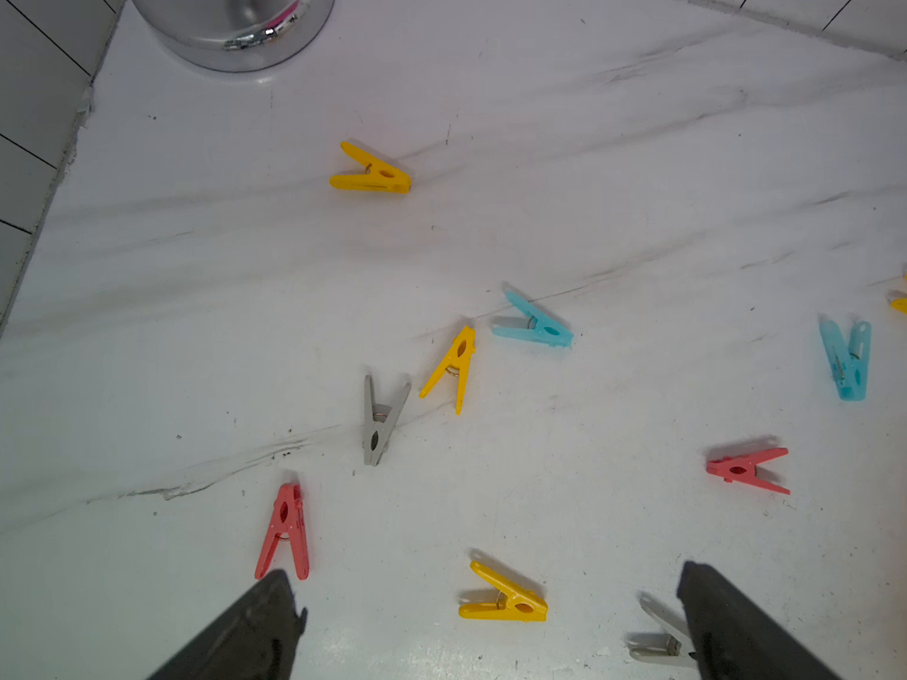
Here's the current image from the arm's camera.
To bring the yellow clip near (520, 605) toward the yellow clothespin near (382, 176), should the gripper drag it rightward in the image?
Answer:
no
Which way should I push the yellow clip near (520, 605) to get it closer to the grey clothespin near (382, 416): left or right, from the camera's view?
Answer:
left
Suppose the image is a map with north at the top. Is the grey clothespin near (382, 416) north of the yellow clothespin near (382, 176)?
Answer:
no
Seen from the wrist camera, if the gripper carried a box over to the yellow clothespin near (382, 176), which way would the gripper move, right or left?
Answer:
left
